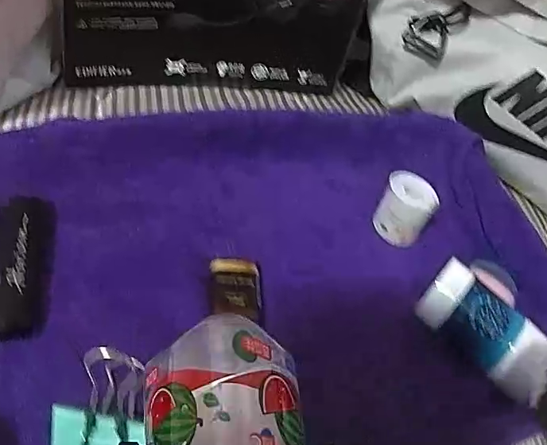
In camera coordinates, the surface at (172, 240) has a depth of 24.3 centimetres.
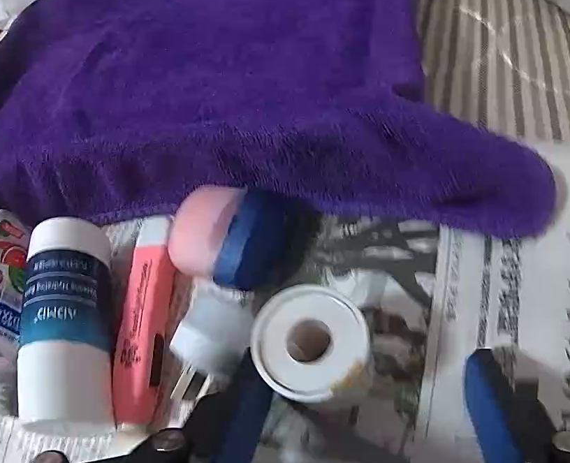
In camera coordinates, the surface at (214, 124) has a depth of 13.9 centimetres.
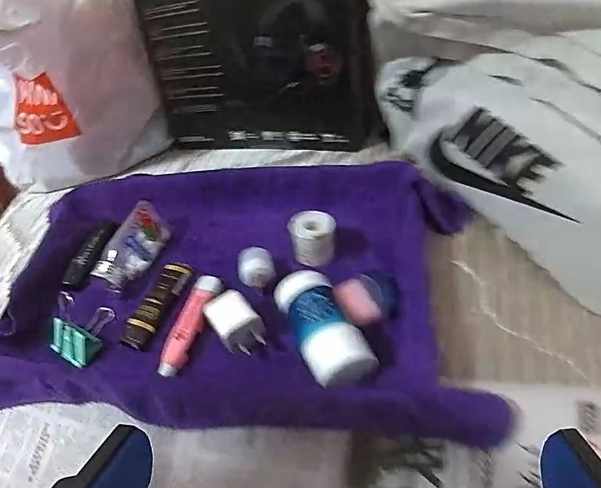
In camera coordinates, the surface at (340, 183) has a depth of 37.7 centimetres.
